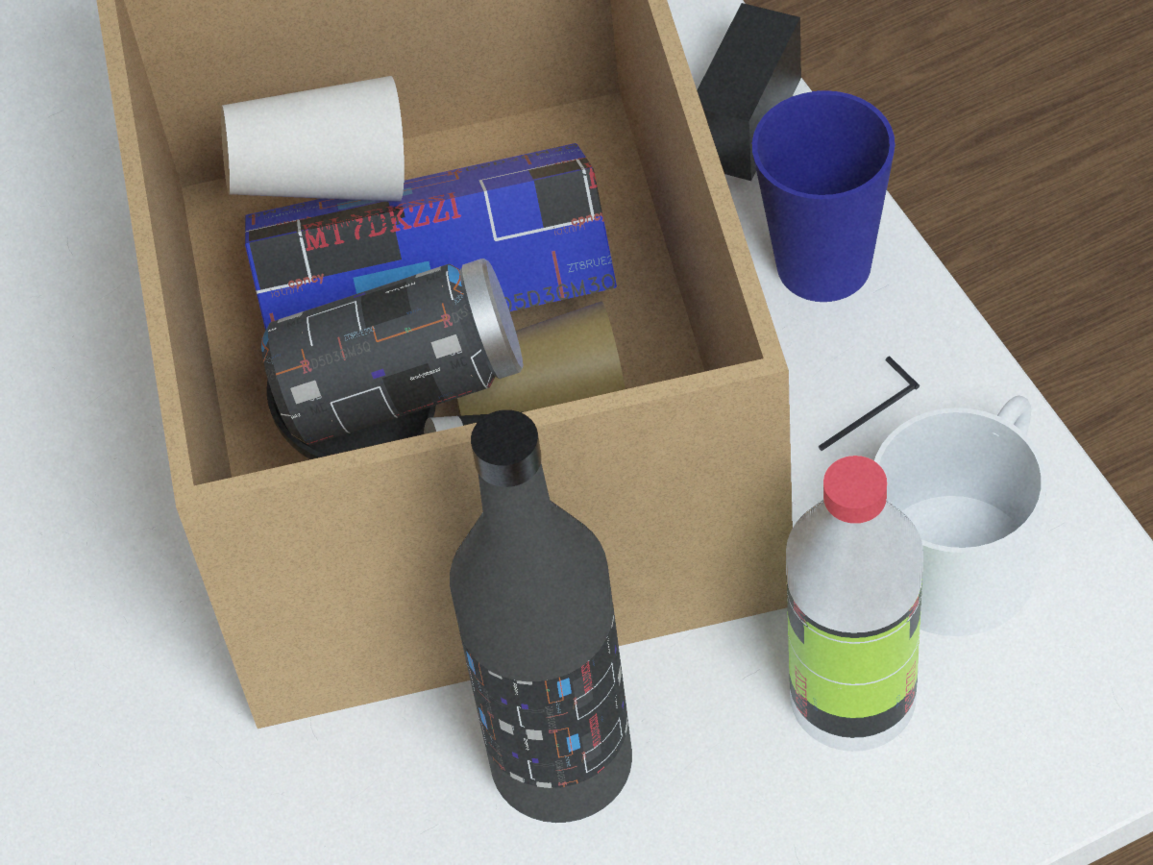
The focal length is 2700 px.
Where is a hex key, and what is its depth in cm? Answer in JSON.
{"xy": [877, 408], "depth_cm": 154.7}
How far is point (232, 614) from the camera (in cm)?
136.9
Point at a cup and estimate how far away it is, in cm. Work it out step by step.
Position in the image: (317, 143)
Endpoints: (223, 151), (402, 138)
Apparent size = √((402 − 223)² + (151 − 138)²) = 179 px
Physical size ≈ 9.9 cm
Depth = focal length × physical size ÷ apparent size = 2700 × 9.9 ÷ 179 = 149.3 cm
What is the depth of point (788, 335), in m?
1.586
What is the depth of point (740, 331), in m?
1.371
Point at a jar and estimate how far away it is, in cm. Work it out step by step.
Position in the image: (390, 351)
Endpoints: (271, 390), (509, 312)
Apparent size = √((509 − 271)² + (390 − 312)²) = 250 px
Physical size ≈ 13.1 cm
Depth = focal length × physical size ÷ apparent size = 2700 × 13.1 ÷ 250 = 141.5 cm
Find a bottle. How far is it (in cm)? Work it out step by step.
Position in the image: (539, 636)
Endpoints: (459, 631), (612, 600)
Apparent size = √((612 − 459)² + (631 − 600)²) = 156 px
Physical size ≈ 7.4 cm
Depth = focal length × physical size ÷ apparent size = 2700 × 7.4 ÷ 156 = 128.1 cm
